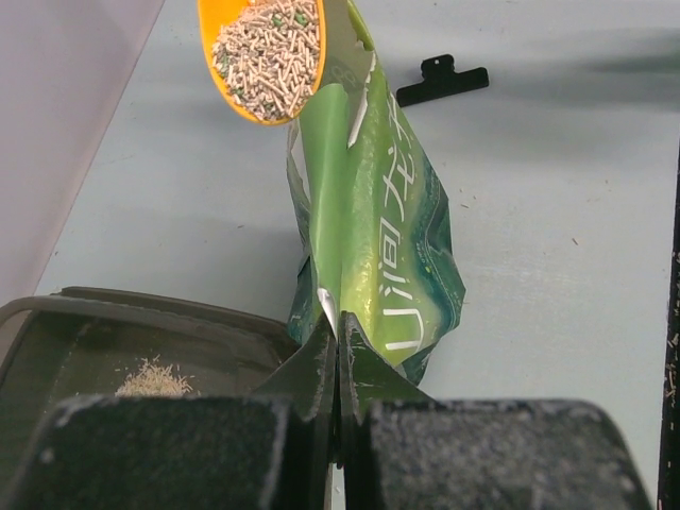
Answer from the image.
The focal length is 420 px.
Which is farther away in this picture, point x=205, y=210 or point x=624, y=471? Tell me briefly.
Farther: point x=205, y=210
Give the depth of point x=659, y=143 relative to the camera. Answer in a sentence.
It's about 39.4 centimetres away.
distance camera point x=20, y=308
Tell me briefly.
39.6 centimetres.
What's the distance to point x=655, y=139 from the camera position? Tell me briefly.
Estimated at 39.6 centimetres.
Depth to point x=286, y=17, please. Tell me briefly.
About 19.3 centimetres from the camera.
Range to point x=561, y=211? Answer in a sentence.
It's 39.9 centimetres away.
